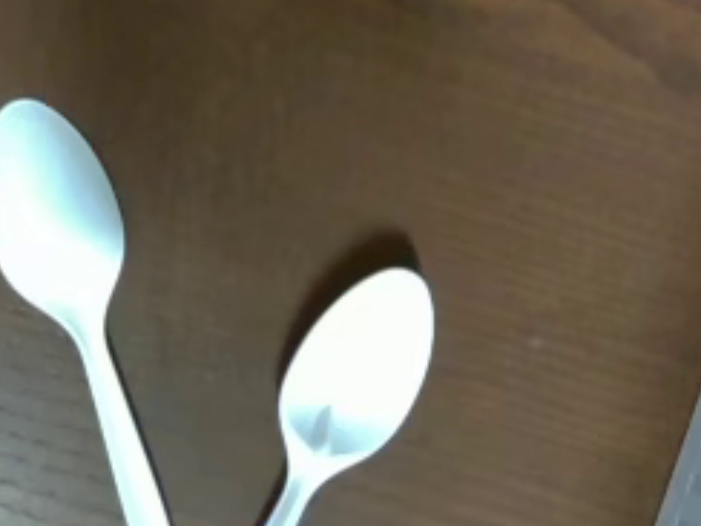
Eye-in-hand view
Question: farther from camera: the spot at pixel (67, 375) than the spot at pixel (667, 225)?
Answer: no

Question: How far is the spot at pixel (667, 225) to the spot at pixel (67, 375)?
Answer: 185 mm

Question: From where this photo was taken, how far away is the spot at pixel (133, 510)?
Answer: 264 mm

